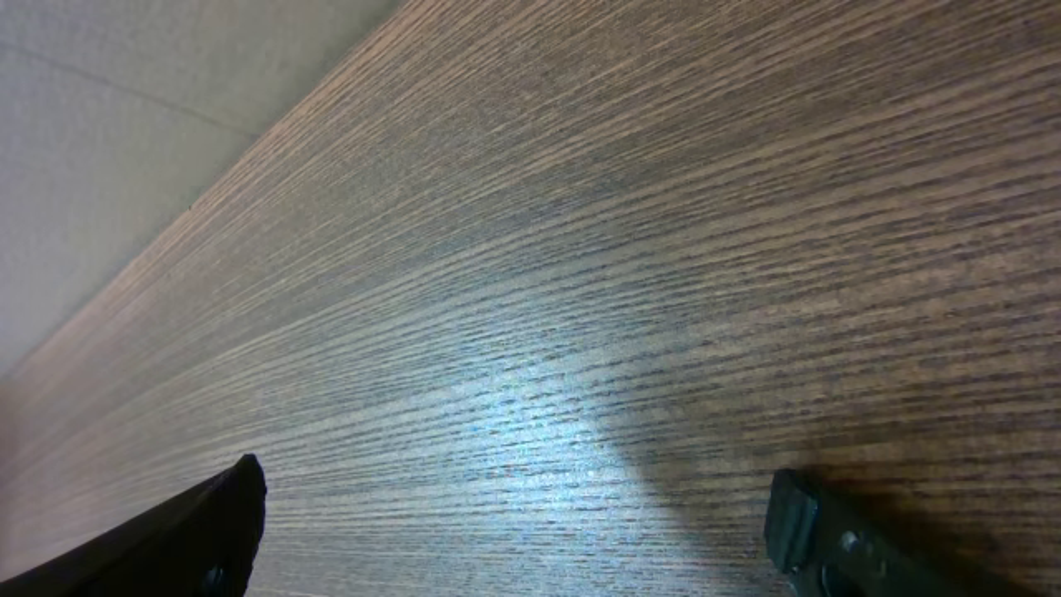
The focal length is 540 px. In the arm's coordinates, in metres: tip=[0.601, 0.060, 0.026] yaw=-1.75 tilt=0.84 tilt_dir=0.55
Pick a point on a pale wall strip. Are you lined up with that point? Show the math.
Pale wall strip: pixel (100, 100)
Spot straight below the gripper: (616, 470)
Error right in the picture ≈ -0.213 m
Error up in the picture ≈ 0.136 m
Picture right, in the arm's axes = (cos(yaw), sin(yaw)) = (cos(-1.75), sin(-1.75)) = (-0.178, -0.984)
Picture up, in the arm's axes = (-sin(yaw), cos(yaw)) = (0.984, -0.178)
Move = error right · picture right + error up · picture up = -0.213 · (-0.178, -0.984) + 0.136 · (0.984, -0.178) = (0.172, 0.185) m
Target = tip + move = (0.601, 0.060) + (0.172, 0.185) = (0.773, 0.245) m
Length of the move = √(0.172² + 0.185²) = 0.253 m
Lined up (within 0.02 m)? 0.253 ≥ 0.02, so no
